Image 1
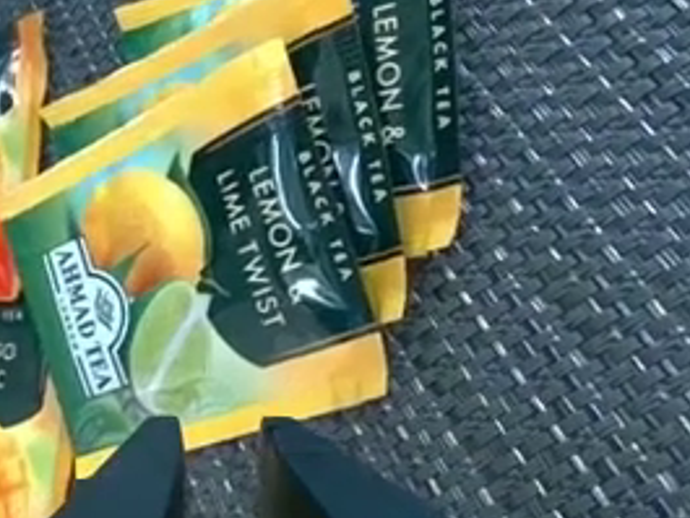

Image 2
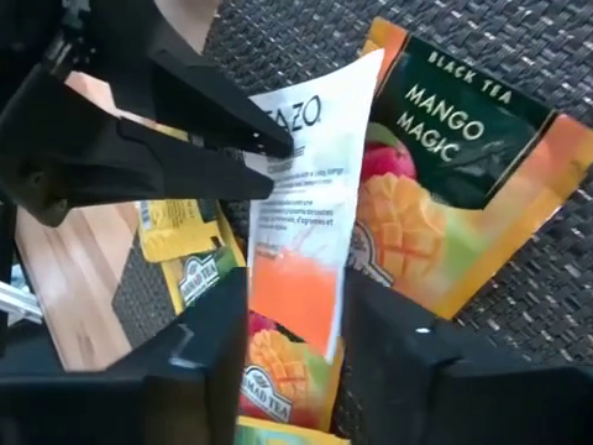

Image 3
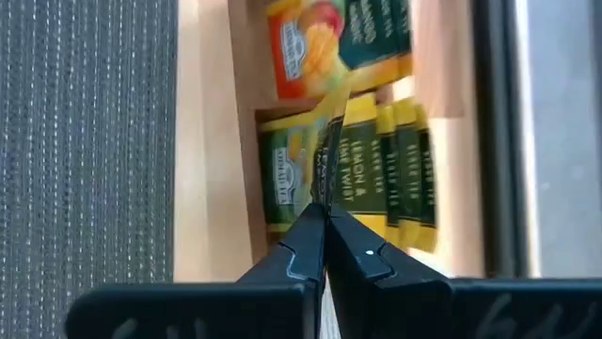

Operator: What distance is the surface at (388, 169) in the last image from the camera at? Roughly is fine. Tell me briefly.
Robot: I'd say 0.13 m.
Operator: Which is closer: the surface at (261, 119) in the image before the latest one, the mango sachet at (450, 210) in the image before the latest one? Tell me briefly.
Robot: The mango sachet at (450, 210) in the image before the latest one is closer.
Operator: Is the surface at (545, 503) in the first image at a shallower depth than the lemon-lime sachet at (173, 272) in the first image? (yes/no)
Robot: yes
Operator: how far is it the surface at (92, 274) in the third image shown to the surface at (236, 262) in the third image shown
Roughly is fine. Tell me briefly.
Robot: Close to 0.09 m.
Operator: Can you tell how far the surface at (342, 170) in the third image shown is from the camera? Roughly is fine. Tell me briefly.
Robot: I'd say 0.14 m.
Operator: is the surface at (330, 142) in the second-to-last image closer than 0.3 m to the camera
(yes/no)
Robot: yes
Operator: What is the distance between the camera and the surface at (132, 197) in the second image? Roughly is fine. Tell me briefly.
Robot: Around 0.14 m.
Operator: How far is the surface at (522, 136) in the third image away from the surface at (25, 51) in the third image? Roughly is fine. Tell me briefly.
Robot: Estimated: 0.32 m.
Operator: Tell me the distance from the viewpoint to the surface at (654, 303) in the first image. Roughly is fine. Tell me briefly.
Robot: Approximately 0.13 m.
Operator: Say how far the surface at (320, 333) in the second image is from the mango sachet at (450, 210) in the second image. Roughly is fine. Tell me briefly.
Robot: It's about 0.05 m.
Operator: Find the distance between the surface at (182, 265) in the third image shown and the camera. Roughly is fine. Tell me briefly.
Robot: Somewhere near 0.19 m.
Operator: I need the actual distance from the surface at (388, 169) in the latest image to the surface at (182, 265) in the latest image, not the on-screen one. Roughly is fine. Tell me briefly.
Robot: It comes to 0.14 m.
